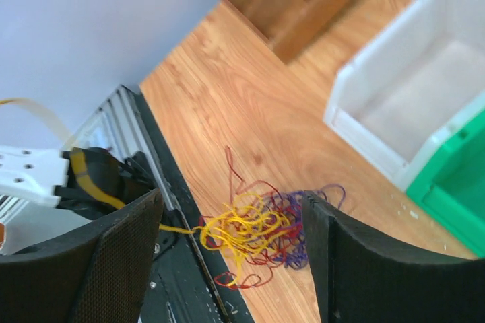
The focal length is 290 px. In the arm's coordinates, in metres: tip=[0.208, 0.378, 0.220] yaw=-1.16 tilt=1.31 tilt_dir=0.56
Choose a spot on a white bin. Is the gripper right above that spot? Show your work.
White bin: pixel (447, 57)
Where the gripper would land: (330, 244)
Gap right in the image ~ 0.155 m
Gap up in the image ~ 0.194 m
Image right, in the arm's axes = (cos(yaw), sin(yaw)) = (cos(-1.16), sin(-1.16)) = (0.399, -0.917)
Image up, in the arm's axes = (-sin(yaw), cos(yaw)) = (0.917, 0.399)
Move = gap right * image right + gap up * image up = 0.155 * (0.399, -0.917) + 0.194 * (0.917, 0.399) = (0.240, -0.065) m
Goal = tip + move = (0.208, 0.378) + (0.240, -0.065) = (0.448, 0.313) m
Distance to move = sqrt(0.240**2 + (-0.065)**2) = 0.249 m
Lined up (within 0.02 m)? 0.249 >= 0.02, so no
